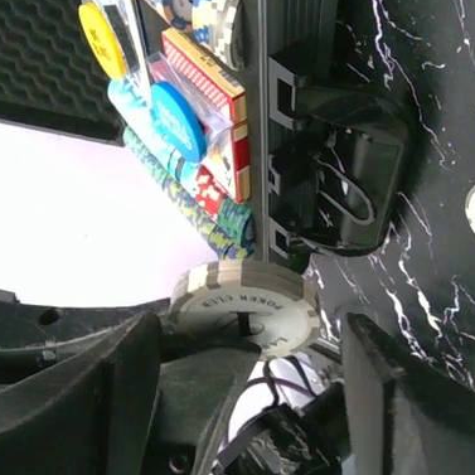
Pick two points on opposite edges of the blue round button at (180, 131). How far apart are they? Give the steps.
Physical size ≈ 4.8 cm
Endpoints: (154, 86), (198, 160)
Apparent size = √((198 - 154)² + (160 - 86)²) = 86 px
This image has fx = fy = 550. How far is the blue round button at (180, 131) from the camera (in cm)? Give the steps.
Depth = focal length · physical size / apparent size = 550 · 4.8 / 86 = 30.7 cm
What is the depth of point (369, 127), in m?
0.254
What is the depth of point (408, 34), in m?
0.234
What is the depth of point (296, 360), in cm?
63.7
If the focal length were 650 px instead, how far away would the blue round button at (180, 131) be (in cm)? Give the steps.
Depth = focal length · physical size / apparent size = 650 · 4.8 / 86 = 36.3 cm
